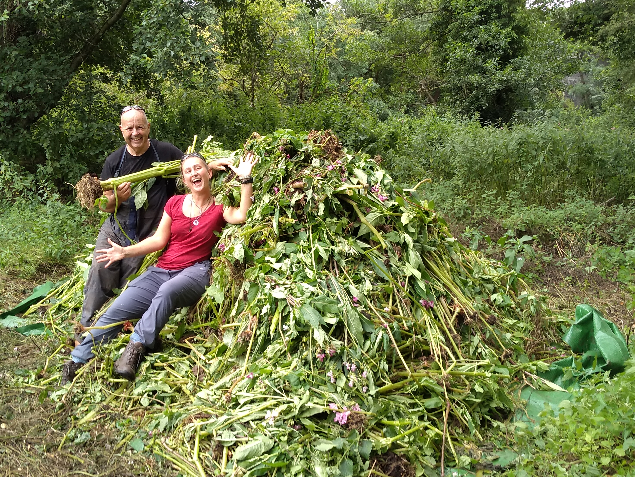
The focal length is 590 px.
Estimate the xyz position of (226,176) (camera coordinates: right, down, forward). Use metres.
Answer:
(-0.65, -0.44, 4.20)

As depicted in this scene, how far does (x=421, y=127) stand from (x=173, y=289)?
24.0 ft

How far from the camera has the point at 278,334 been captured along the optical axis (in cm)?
317

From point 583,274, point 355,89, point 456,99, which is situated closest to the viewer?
point 583,274

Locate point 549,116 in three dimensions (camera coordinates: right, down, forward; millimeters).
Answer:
(4129, -2154, 10643)

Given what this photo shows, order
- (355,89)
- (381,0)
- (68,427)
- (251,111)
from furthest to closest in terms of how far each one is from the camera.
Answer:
(381,0) → (355,89) → (251,111) → (68,427)

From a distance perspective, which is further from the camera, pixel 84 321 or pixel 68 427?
pixel 84 321

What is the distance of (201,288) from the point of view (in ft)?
12.2

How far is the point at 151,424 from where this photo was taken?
3055 millimetres

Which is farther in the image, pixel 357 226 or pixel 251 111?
pixel 251 111

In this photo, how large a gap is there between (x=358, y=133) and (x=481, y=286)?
6.74m

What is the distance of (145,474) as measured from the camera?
8.94ft

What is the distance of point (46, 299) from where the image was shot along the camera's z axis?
4.95 metres

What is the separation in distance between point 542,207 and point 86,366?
492cm

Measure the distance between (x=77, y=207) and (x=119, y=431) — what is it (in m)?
4.86

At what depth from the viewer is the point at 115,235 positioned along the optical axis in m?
4.27

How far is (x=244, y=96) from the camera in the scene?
40.6 ft

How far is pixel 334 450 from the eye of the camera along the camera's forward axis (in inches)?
104

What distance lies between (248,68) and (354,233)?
26.7 ft

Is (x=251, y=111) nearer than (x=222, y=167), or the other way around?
(x=222, y=167)

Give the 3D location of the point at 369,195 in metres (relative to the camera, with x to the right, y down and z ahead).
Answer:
(0.34, -0.27, 3.78)

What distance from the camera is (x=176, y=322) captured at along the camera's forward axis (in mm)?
3768

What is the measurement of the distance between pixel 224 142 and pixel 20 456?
7668mm
